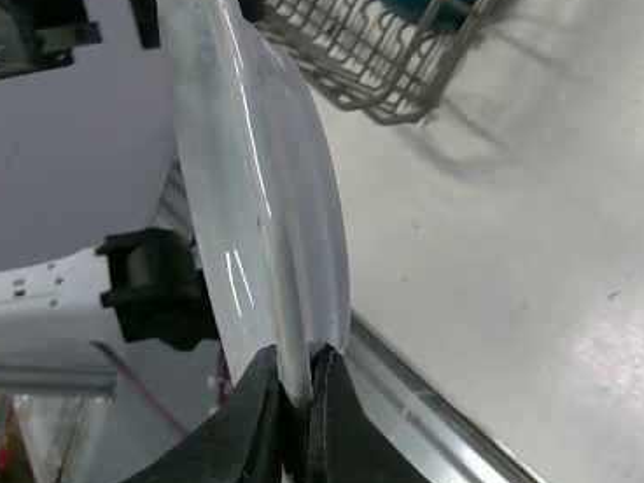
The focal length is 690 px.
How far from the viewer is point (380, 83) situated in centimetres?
54.9

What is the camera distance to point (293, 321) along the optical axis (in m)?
0.124

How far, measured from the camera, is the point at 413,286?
488mm

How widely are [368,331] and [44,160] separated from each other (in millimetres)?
456

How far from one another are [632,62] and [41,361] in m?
0.695

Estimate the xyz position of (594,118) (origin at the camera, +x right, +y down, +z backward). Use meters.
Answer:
(0.155, -0.070, -0.394)

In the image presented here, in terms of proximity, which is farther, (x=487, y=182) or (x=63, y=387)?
(x=63, y=387)

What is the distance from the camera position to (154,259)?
53.2cm

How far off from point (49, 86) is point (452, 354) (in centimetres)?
53.3

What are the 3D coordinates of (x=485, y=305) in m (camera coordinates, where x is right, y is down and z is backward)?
(0.103, 0.041, -0.433)

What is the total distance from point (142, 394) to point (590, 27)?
0.632m

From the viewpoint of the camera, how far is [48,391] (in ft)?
2.612

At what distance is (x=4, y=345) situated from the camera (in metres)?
0.518

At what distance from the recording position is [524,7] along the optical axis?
0.451 m

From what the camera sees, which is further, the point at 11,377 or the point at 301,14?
the point at 11,377

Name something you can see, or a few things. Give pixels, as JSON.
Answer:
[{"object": "plate", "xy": [251, 160]}]

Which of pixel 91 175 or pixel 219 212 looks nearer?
pixel 219 212

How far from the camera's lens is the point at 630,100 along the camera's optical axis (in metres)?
0.378
